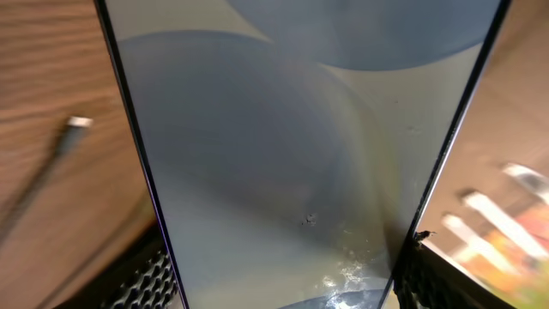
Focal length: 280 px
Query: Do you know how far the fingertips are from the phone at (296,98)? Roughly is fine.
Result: 6 cm.
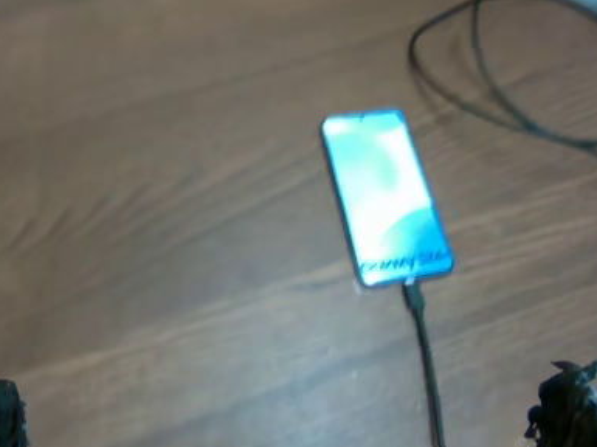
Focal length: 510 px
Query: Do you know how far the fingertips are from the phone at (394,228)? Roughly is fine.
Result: 33 cm.
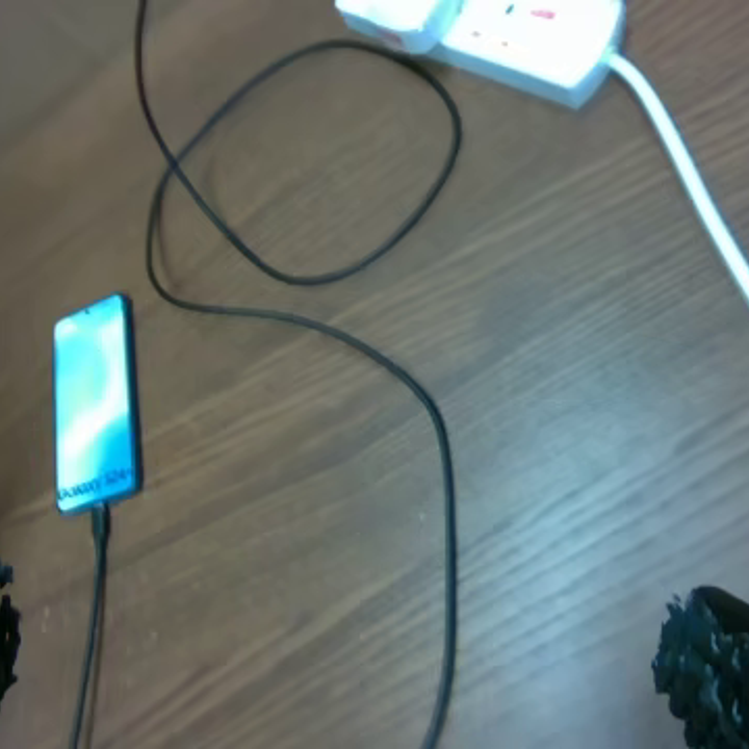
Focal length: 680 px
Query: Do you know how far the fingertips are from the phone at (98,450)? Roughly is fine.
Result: 43 cm.
